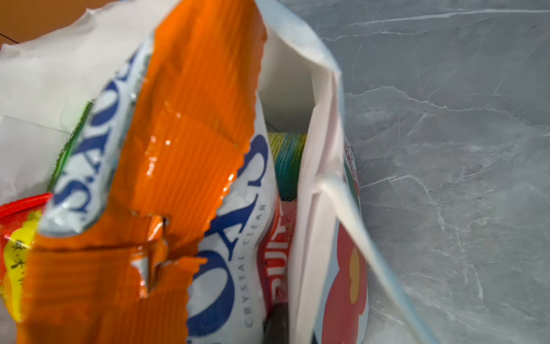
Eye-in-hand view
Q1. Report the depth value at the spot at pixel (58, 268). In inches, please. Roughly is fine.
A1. 2in.

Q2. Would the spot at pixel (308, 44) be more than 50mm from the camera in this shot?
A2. Yes.

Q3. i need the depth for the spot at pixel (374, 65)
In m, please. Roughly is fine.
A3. 0.34m.

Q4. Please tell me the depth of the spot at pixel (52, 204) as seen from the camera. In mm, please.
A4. 56mm.

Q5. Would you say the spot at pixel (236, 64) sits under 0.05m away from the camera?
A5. No.

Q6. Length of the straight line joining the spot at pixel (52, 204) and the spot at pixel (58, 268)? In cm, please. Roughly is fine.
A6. 1cm.

